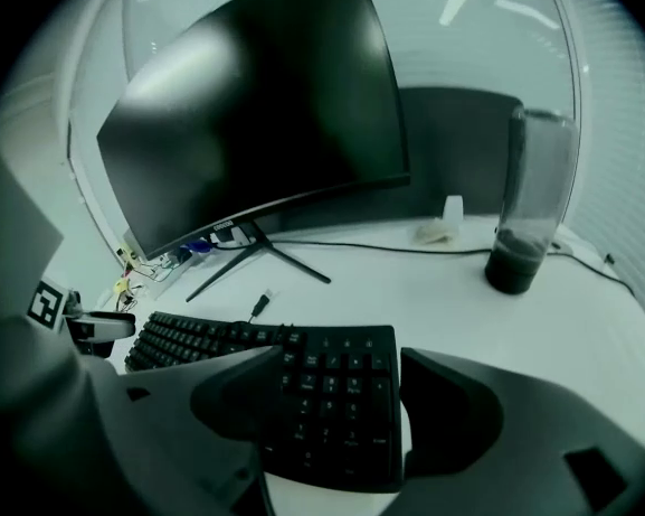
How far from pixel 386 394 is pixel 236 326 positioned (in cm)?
17.0

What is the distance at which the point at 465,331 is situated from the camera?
0.430 ft

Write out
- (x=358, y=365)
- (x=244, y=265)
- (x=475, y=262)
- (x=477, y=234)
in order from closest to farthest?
(x=358, y=365)
(x=475, y=262)
(x=477, y=234)
(x=244, y=265)

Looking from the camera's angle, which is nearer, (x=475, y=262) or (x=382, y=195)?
(x=475, y=262)

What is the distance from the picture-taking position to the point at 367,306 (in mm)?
197

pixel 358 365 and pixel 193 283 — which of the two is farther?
pixel 193 283

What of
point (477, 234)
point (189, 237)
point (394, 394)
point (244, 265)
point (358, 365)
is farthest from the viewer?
point (244, 265)

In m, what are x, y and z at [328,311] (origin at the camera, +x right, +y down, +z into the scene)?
(0.007, 0.068, 0.208)

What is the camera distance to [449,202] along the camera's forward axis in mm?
256

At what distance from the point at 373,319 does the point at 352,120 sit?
0.790 feet

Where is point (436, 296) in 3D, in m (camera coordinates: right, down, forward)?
(0.137, 0.046, 0.175)

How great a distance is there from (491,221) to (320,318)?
1.196ft

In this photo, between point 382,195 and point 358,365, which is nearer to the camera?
point 358,365

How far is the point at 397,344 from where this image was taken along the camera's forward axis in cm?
15.1

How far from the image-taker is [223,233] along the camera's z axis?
1.559ft

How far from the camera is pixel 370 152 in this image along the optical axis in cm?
19.2

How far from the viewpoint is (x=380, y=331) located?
14.5 cm

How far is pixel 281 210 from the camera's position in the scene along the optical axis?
0.25 m

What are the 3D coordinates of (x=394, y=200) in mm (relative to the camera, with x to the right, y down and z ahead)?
(136, -111, 300)

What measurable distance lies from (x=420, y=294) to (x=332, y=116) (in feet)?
0.80

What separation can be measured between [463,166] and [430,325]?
27.4 centimetres

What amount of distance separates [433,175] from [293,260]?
29.4 cm

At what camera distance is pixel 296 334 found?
0.520 feet
